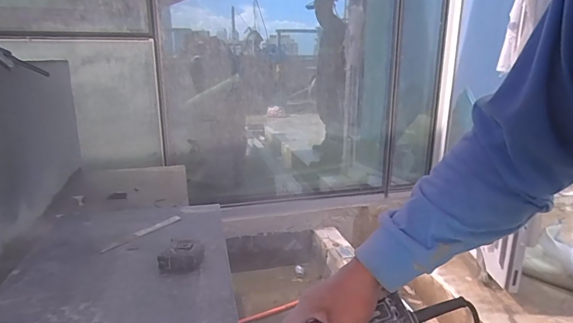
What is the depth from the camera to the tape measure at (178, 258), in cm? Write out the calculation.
Edge pixels: (157, 256), (204, 256)
Real span parallel to the image plane ≈ 9.8 cm
Span in pixels = 204 − 157 = 47 px
Focal length ≈ 380 px
Distance = focal length × real span ÷ span in pixels = 380 × 9.8 ÷ 47 = 79.2 cm
